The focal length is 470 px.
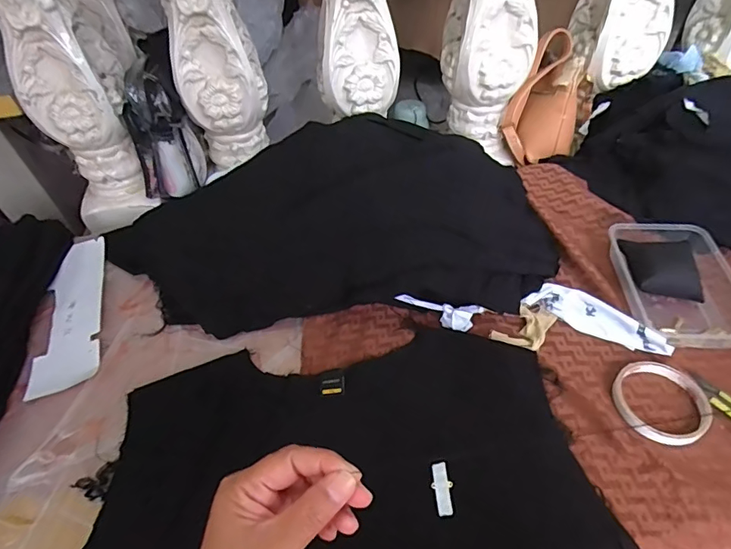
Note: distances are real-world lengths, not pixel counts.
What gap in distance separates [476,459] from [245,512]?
0.247m

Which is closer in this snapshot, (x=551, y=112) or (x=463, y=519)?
(x=463, y=519)

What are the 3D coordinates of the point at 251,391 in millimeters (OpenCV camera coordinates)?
(-121, 124, 495)

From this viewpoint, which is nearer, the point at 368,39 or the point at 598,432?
the point at 598,432

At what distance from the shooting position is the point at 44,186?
110.5 centimetres

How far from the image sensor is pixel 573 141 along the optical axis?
75.2 centimetres

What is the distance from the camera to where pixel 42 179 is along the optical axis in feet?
3.557

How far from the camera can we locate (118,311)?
0.588m

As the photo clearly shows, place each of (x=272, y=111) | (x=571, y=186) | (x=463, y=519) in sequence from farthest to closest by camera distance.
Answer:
(x=272, y=111) > (x=571, y=186) > (x=463, y=519)

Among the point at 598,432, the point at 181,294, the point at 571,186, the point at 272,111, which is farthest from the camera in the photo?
the point at 272,111

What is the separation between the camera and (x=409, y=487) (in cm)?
42.5

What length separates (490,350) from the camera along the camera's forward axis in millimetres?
508

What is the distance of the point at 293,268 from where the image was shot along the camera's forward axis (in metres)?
0.561

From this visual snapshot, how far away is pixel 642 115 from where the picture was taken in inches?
25.82

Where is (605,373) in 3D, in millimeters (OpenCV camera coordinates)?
(252, 104, 490)

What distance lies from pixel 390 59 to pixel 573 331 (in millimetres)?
432

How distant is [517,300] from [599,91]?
419mm

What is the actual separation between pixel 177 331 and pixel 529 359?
16.11 inches

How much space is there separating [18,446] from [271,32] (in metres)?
0.800

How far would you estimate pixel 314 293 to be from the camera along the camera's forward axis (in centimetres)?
55.4

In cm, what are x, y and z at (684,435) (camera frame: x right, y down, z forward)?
(29.8, 15.0, 43.5)

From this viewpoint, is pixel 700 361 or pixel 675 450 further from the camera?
pixel 700 361

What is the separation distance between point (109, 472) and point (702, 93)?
0.843m
